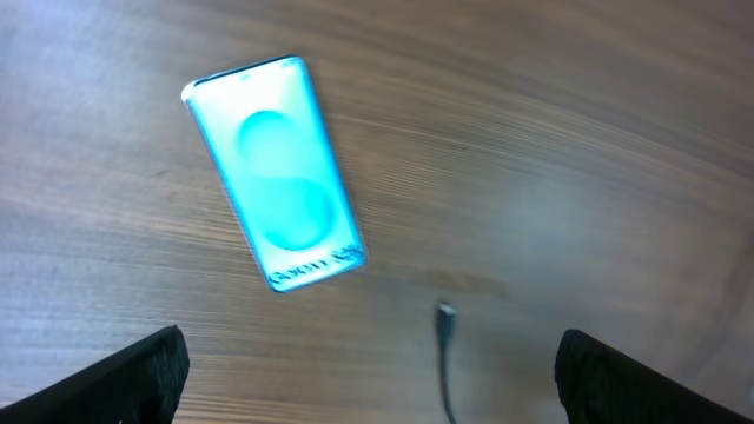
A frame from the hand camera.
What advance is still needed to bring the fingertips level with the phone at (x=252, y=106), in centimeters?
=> 16.6 cm
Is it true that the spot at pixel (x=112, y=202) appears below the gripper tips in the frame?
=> no
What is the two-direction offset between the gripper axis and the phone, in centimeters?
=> 7.5 cm left / 2.8 cm up
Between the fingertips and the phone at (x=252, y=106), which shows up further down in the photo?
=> the fingertips
